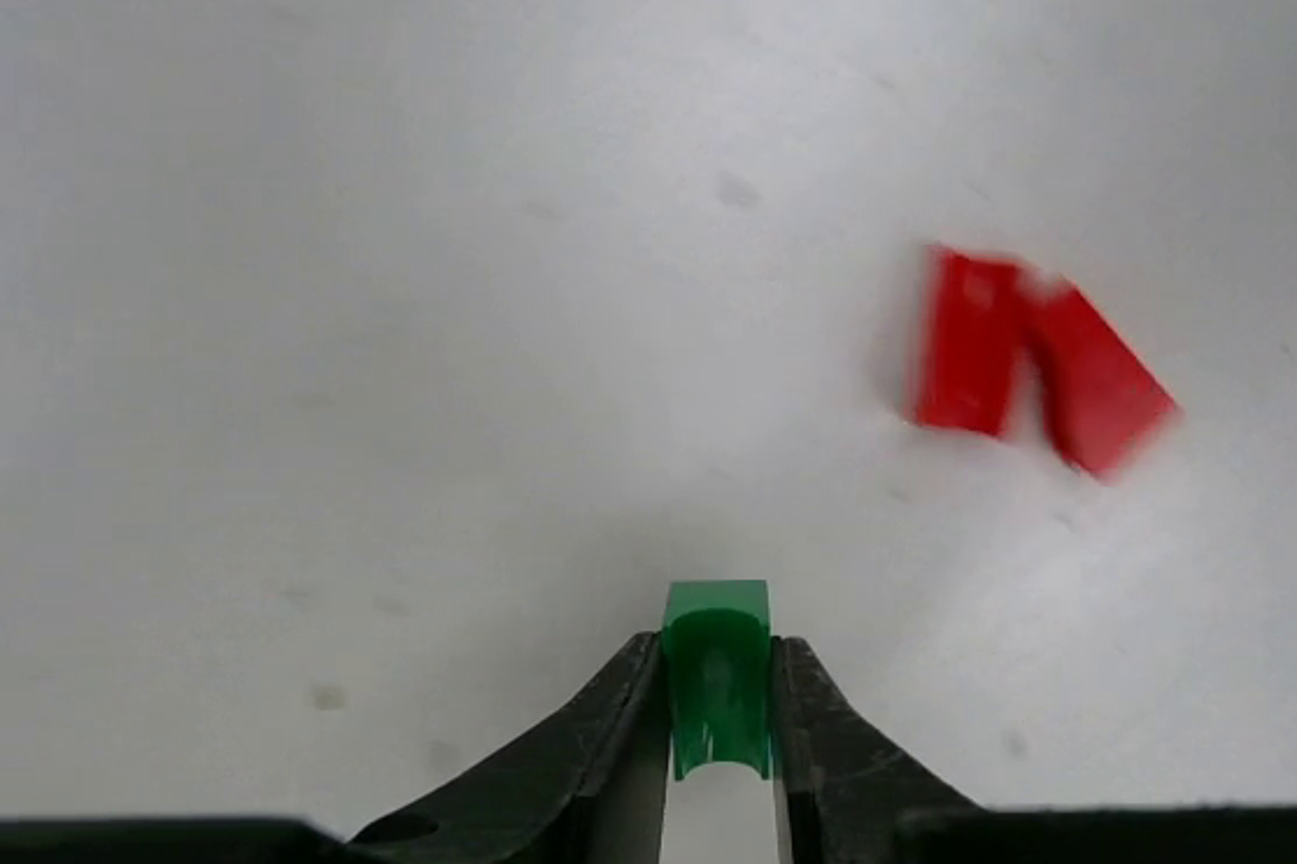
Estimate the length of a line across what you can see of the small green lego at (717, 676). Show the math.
Real size ≈ 3.1 cm
Opposite edges: (716, 580), (719, 762)
Apparent size = √((719 − 716)² + (762 − 580)²) = 182 px
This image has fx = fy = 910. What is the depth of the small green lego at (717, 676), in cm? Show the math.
Depth = focal length × real size / apparent size = 910 × 3.1 / 182 = 15.5 cm
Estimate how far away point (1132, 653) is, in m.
0.190
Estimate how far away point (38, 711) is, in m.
0.189
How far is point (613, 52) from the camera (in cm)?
16.1
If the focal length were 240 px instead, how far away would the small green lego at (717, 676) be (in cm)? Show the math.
Depth = focal length × real size / apparent size = 240 × 3.1 / 182 = 4.1 cm
